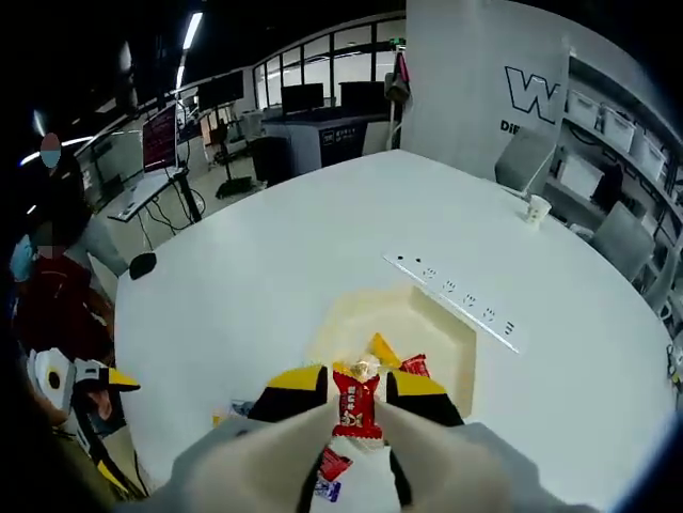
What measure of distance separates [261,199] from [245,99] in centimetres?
468.3

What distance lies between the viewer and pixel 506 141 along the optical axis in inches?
64.70

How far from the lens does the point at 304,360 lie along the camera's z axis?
0.26 metres

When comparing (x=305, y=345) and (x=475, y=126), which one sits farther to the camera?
(x=475, y=126)

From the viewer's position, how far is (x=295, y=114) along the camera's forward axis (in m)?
2.13

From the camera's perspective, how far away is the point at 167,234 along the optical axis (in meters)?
1.80

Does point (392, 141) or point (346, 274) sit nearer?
point (346, 274)

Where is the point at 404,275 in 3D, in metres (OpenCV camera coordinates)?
(0.084, 0.013, 0.367)

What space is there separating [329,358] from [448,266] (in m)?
0.26

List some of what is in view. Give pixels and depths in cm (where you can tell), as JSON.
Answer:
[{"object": "small red crinkly-wrapped candy", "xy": [356, 406]}, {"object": "shallow cream hexagonal tray", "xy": [454, 339], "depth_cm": 27.1}]

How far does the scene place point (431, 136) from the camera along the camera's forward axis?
204.6 centimetres

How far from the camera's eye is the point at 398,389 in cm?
8.4

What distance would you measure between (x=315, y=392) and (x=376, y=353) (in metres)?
0.19

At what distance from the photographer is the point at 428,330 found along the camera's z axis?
0.29 metres

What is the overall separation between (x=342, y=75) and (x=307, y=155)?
7.778 ft

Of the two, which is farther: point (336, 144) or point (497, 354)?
point (336, 144)

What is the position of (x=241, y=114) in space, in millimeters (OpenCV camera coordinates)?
(-2193, -2967, 3211)

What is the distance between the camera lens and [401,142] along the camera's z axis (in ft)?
7.65
